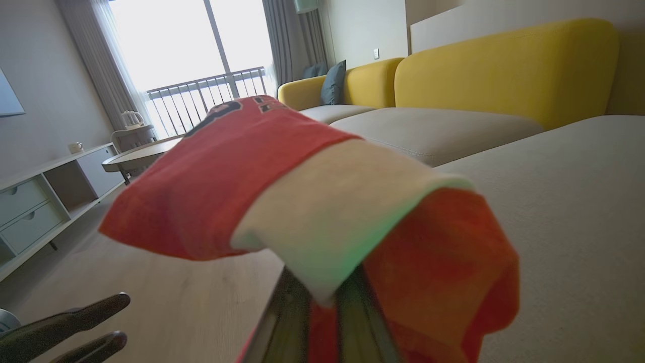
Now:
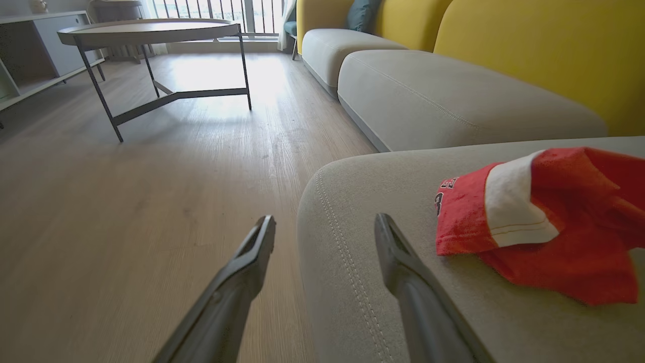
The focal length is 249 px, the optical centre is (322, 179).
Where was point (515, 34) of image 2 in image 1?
[450, 79]
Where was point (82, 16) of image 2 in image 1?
[110, 147]
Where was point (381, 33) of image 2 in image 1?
[351, 102]
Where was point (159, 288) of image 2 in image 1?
[217, 344]
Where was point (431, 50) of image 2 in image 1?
[394, 105]
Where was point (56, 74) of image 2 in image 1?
[96, 197]
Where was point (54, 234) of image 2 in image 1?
[119, 324]
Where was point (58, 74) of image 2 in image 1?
[97, 196]
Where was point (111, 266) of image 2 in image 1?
[173, 337]
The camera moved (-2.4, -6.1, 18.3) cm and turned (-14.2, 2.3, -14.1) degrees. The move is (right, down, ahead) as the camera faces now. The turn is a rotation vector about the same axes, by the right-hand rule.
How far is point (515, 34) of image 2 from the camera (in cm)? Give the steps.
Match in image 1: (450, 79)
Lens distortion: too large to triangulate
Estimated depth ~ 94.7 cm
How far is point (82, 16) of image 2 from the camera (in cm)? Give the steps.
Match in image 1: (110, 147)
Lens distortion: too large to triangulate
Estimated depth ~ 166.1 cm
